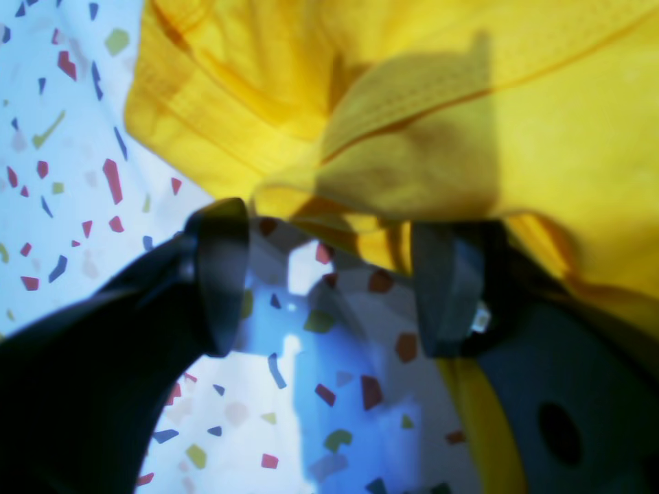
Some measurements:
1. what depth is point <235, 121> at
Close to 5.1 inches.
2. I'd like the distance from the camera to point <590, 323>.
It's 2.4 inches away.
3. Work out how much farther point <355, 267> lies from the camera than point <170, 274> does.
Point <355, 267> is farther by 2.4 inches.
4. What's the distance to point <259, 276> from the camera position?
Roughly 6.2 inches from the viewpoint.
5. Range to point <401, 460>?
It's about 5.5 inches away.
